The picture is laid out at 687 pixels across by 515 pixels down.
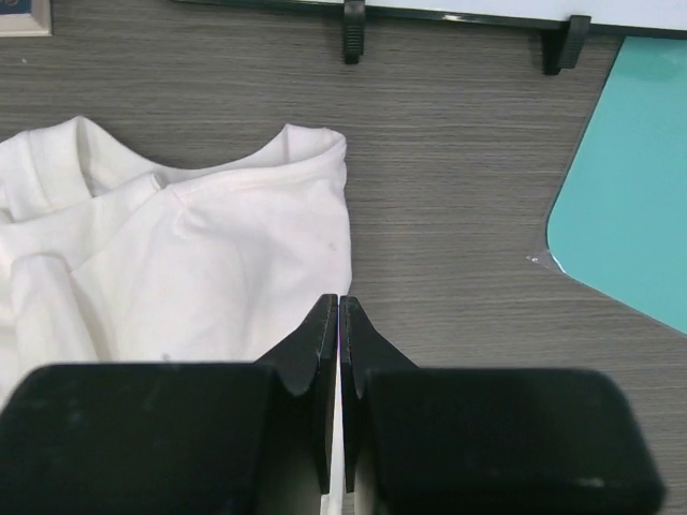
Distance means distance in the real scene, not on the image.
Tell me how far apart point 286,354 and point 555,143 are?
0.282m

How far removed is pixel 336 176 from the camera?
0.263 metres

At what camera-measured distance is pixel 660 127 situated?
0.307m

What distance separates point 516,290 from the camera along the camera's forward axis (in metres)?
0.289

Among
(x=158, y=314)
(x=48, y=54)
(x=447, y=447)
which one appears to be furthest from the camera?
(x=48, y=54)

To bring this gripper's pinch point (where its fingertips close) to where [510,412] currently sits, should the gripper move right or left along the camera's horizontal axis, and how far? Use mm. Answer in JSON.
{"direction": "right", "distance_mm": 16}

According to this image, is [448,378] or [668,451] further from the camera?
[668,451]

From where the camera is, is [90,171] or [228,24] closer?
[90,171]

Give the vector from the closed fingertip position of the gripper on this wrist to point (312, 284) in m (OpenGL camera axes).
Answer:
(-0.017, 0.001, -0.110)

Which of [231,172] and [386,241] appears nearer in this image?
[231,172]

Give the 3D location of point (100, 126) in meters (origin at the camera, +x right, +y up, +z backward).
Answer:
(-0.156, 0.083, -0.265)

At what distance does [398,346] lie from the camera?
279 millimetres

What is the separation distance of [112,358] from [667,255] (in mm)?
378

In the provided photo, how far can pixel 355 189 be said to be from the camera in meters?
0.281

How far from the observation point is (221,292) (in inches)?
9.62

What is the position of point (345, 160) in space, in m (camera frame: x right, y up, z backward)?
(0.000, 0.064, -0.280)

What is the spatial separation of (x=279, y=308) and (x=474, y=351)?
0.135 m

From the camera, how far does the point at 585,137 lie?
0.299 meters

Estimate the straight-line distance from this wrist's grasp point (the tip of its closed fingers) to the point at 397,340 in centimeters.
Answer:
14.0

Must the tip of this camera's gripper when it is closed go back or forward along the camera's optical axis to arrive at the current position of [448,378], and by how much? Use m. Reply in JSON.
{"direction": "back", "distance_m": 0.115}

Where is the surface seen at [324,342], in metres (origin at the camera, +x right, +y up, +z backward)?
(-0.005, -0.020, -0.099)

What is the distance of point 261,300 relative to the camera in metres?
0.249

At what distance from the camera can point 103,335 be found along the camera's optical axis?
0.783 feet

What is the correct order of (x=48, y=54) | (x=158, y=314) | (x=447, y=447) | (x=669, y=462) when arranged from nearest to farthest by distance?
(x=447, y=447) → (x=158, y=314) → (x=48, y=54) → (x=669, y=462)

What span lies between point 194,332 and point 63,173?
0.118m

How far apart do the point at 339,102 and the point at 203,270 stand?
0.467ft

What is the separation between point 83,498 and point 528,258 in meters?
0.300
